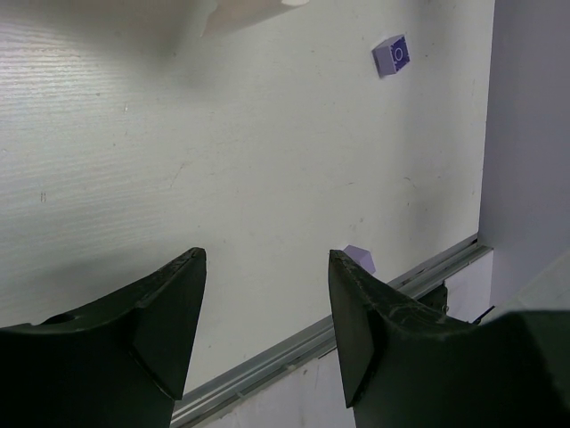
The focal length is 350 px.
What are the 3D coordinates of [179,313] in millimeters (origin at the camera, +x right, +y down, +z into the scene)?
(-31, 30, 110)

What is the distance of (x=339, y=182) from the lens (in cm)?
39.7

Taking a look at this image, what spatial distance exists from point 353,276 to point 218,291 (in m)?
0.235

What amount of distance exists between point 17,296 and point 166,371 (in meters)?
0.192

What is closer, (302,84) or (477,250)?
(302,84)

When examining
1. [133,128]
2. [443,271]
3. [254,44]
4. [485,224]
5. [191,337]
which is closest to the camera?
[191,337]

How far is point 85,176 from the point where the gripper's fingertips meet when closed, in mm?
165

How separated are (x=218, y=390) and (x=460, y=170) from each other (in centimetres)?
48.5

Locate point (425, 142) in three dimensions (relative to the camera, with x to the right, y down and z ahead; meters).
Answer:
(0.207, -0.106, 0.490)

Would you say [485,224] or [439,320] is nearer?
[439,320]

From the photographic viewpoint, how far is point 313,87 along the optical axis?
350 mm

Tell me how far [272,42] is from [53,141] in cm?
19.7

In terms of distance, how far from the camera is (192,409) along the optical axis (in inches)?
13.14

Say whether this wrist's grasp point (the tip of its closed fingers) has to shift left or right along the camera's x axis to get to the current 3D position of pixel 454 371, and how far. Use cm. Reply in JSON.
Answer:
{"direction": "right", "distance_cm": 3.0}

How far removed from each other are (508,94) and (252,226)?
55.0cm

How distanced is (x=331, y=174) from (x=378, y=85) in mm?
124

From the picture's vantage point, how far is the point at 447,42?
0.481 meters

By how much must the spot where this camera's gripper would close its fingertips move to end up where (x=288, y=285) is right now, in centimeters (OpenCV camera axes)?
(1.6, 5.7, 22.7)

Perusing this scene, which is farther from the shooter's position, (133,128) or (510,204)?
(510,204)

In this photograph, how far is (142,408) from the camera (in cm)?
8.3

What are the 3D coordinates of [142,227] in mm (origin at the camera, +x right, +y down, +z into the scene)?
(-105, 8, 272)

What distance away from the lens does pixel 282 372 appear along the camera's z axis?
39.2 centimetres

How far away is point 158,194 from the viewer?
0.275 m

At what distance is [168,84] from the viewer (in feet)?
0.867

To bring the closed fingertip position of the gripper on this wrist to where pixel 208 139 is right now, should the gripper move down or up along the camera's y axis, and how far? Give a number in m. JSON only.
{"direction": "up", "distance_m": 0.082}

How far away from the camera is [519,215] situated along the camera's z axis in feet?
2.108

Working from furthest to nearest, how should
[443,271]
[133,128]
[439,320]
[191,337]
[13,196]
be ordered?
[443,271] > [133,128] > [13,196] > [191,337] > [439,320]
